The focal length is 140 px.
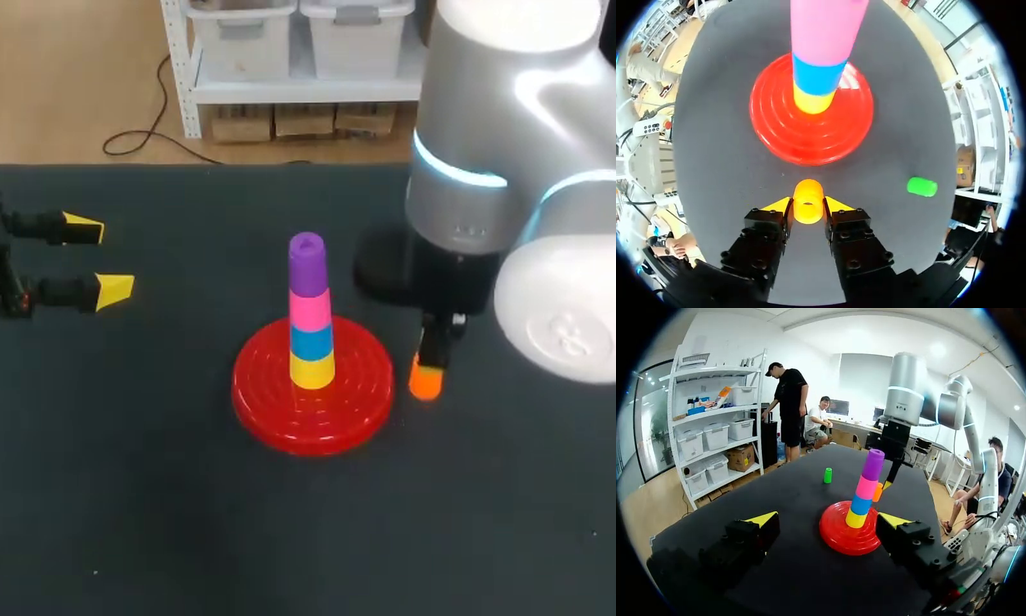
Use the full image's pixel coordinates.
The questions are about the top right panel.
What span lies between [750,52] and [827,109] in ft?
0.593

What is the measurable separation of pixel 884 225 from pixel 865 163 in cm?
12.2

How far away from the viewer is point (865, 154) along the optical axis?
18.3 centimetres

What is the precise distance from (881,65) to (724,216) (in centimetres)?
38.1

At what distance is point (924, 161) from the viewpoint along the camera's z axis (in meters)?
0.191

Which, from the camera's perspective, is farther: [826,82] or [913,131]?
[913,131]

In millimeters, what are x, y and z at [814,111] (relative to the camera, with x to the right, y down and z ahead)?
(2, -43, 150)

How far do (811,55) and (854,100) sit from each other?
110 millimetres

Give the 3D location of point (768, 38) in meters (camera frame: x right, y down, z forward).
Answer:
(-0.083, -0.208, 0.179)

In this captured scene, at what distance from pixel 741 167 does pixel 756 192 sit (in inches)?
1.62

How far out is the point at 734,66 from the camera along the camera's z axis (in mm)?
175

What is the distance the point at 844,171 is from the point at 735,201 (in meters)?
0.166

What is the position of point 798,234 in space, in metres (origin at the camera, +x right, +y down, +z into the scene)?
(-0.022, 0.128, 0.174)

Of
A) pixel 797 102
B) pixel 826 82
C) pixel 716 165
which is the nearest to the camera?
pixel 826 82

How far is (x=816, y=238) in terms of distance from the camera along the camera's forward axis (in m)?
0.176

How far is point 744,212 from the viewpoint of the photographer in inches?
6.70

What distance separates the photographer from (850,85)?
15.9 cm

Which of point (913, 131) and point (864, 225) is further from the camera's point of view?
point (913, 131)

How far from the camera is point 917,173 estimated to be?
189mm

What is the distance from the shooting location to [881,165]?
184 mm

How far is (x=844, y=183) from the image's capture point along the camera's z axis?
0.180m

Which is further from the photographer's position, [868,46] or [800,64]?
[868,46]

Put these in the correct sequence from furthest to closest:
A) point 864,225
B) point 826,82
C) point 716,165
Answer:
point 716,165 → point 826,82 → point 864,225
